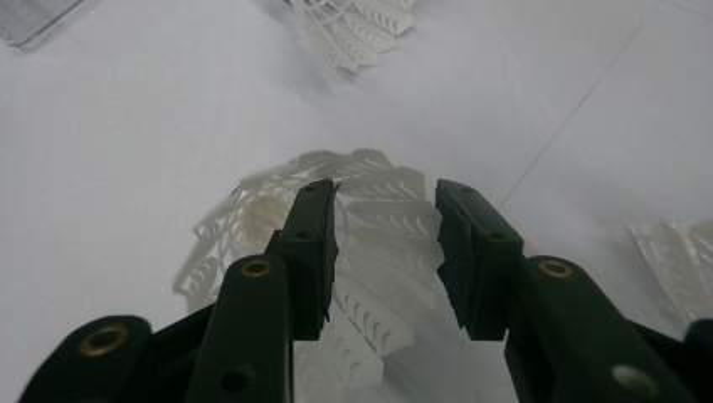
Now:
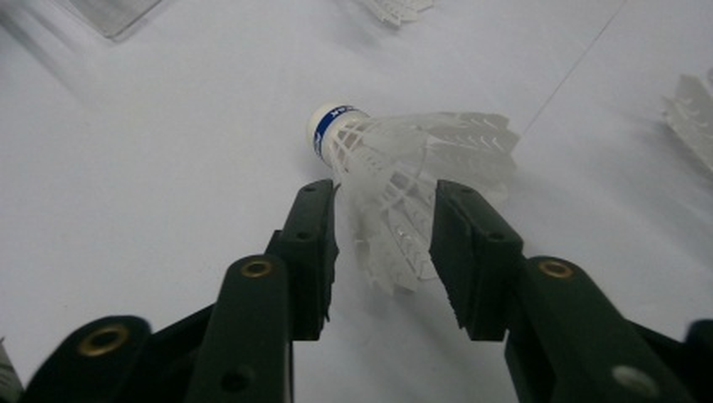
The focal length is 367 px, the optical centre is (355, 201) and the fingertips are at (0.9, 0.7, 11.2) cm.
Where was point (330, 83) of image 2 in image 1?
[273, 137]
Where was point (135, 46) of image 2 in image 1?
[47, 59]
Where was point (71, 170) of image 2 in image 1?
out of view
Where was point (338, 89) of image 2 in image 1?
[282, 147]
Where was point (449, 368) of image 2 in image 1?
out of view
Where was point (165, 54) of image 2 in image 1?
[84, 76]
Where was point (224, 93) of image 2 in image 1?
[150, 137]
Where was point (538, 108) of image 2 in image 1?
[503, 196]
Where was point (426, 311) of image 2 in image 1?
out of view
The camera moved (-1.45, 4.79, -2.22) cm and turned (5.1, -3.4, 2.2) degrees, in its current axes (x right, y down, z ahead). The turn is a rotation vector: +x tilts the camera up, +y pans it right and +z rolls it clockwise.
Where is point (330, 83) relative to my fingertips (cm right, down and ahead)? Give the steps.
In image 1: (273, 137)
Lens distortion: small
Corrected for the turn = (273, 137) rotated by (-5.1, 3.4, -2.2) degrees = (295, 173)
Parallax in y = 173 - 83 = 90 px
Pixels from centre = 173 - 201 = -28 px
Depth = (focal length * move down - pixels from centre * move ahead) / parallax = (367 * 4.79 - (-28) * (-2.22)) / 90 = (1757.93 - 62.16) / 90 = 1695.77 / 90 = 18.8 cm
Right of the camera = (x - centre x) * depth / focal length = (330 - 355) * 18.8 / 367 = -1.3 cm
Down from the camera = (y - centre y) * depth / focal length = (83 - 201) * 18.8 / 367 = -6.0 cm
From the fingertips = (right, down, depth) - fingertips = (-1.3, -6.0, 18.8) - (0.9, 0.7, 11.2) = (-2.2, -6.7, 7.6) cm
Between the fingers? no
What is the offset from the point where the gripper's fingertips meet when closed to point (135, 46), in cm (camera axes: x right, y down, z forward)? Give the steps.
In image 1: (47, 59)
Lens distortion: small
Corrected for the turn = (47, 59) rotated by (-5.1, 3.4, -2.2) degrees = (86, 111)
Parallax in y = 111 - 46 = 65 px
Pixels from centre = 111 - 201 = -90 px
Depth = (focal length * move down - pixels from centre * move ahead) / parallax = (367 * 4.79 - (-90) * (-2.22)) / 65 = (1757.93 - 199.8) / 65 = 1558.13 / 65 = 24.0 cm
Right of the camera: about -14.6 cm
Down from the camera: about -10.3 cm
From the fingertips = (right, down, depth) - fingertips = (-14.6, -10.3, 24.0) - (0.9, 0.7, 11.2) = (-15.5, -11.0, 12.8) cm
Between the fingers? no
